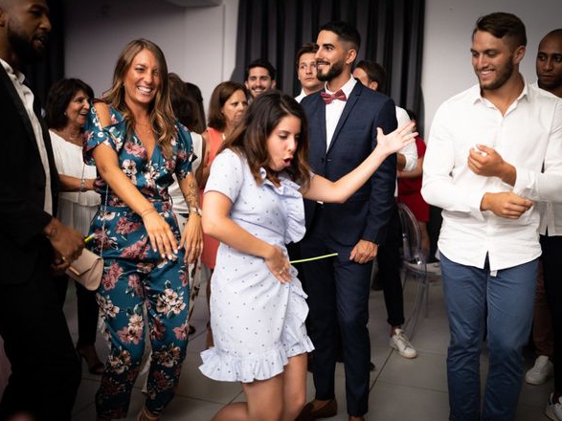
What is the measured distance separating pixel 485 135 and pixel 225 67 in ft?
17.2

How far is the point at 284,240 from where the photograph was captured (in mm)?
2208

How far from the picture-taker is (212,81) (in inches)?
286

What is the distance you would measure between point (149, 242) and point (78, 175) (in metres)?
1.19

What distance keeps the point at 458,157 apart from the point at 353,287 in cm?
73

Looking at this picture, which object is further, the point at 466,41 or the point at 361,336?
the point at 466,41

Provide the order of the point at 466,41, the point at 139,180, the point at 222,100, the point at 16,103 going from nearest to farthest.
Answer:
1. the point at 16,103
2. the point at 139,180
3. the point at 222,100
4. the point at 466,41

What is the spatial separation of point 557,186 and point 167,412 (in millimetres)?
2048

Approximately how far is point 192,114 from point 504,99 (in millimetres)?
1864

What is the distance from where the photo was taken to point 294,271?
221 cm

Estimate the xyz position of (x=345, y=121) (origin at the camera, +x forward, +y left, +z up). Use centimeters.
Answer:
(270, -29, 40)

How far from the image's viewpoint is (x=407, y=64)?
6.48 m

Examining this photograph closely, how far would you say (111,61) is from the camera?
772cm

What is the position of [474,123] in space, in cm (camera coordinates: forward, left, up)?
(245, -80, 36)

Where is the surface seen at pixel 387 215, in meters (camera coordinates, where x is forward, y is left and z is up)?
(2.67, -0.48, -0.02)

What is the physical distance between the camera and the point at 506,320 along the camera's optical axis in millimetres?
2389

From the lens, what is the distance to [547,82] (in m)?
3.17

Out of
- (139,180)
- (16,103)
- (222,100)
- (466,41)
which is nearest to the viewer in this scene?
(16,103)

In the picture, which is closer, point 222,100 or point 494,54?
point 494,54

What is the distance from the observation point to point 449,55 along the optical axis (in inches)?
254

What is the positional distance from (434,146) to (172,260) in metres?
1.21

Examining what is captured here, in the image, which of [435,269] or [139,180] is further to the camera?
[435,269]

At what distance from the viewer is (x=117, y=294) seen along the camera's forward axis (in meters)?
2.30
